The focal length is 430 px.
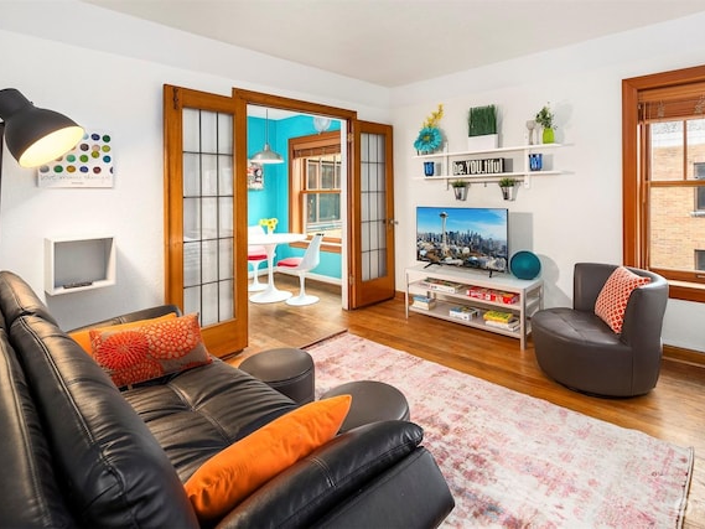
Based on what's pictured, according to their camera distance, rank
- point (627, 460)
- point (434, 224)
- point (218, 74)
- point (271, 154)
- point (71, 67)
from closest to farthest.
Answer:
1. point (627, 460)
2. point (71, 67)
3. point (218, 74)
4. point (434, 224)
5. point (271, 154)

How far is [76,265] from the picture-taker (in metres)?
2.97

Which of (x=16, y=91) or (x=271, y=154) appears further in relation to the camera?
(x=271, y=154)

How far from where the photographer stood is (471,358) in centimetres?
344

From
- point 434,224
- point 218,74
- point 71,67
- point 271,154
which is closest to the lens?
point 71,67

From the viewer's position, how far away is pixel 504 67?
13.2 feet

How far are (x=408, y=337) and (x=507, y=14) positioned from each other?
2713 millimetres

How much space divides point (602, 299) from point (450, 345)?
4.22 feet

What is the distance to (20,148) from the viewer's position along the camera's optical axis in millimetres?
2139

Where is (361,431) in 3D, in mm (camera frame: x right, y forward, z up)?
(24, 1135, -446)

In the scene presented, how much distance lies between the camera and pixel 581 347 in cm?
268

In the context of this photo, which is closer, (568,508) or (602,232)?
(568,508)

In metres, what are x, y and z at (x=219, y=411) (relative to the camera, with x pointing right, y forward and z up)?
(-0.55, 1.79, -0.61)

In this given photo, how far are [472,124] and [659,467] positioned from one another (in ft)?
10.8

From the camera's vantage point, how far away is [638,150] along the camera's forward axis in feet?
11.0

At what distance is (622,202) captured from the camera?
343cm

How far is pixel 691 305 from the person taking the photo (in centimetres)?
316

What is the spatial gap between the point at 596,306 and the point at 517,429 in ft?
4.30

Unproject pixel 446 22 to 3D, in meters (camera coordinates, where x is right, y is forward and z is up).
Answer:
(0.70, 3.12, 1.79)

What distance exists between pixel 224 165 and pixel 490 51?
2.52m

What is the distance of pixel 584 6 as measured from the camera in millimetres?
2854

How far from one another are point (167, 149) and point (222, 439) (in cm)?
232

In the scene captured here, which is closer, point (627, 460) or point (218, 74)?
point (627, 460)
